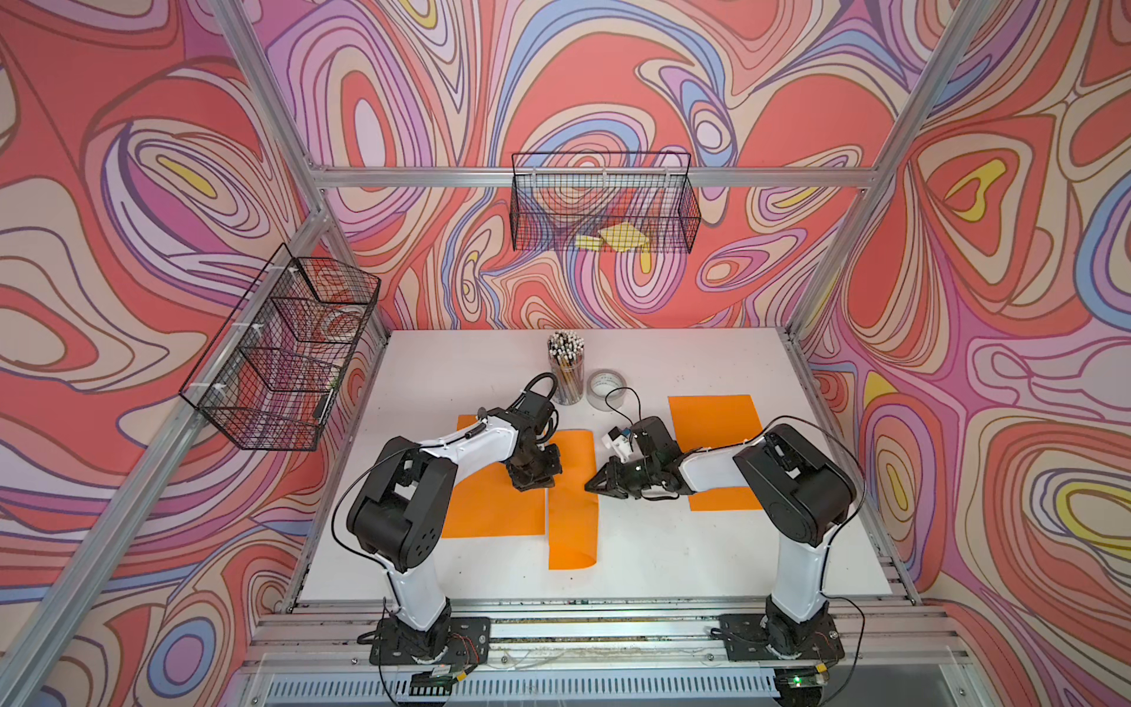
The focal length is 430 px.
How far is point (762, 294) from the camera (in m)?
1.193
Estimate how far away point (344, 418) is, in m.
1.076
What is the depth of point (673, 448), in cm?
80.9
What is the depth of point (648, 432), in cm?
79.8
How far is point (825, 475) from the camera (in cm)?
53.6
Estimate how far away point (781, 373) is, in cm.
114.9
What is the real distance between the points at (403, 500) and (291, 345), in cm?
49.7
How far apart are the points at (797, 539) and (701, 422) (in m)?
0.521
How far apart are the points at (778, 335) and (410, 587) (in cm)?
111.7
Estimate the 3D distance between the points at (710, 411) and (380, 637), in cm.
82.8
